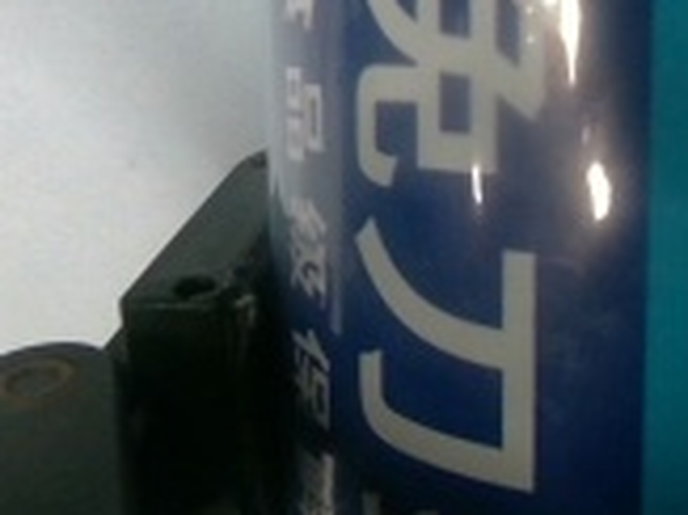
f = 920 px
more distant of point (605, 120) / point (56, 175): Point (56, 175)
camera proximity point (56, 331) vs point (31, 365): Point (31, 365)
point (27, 445)/point (217, 149) closer to camera: Point (27, 445)
depth at point (192, 280): 8 cm
distance from point (217, 149) to point (56, 331): 3 cm
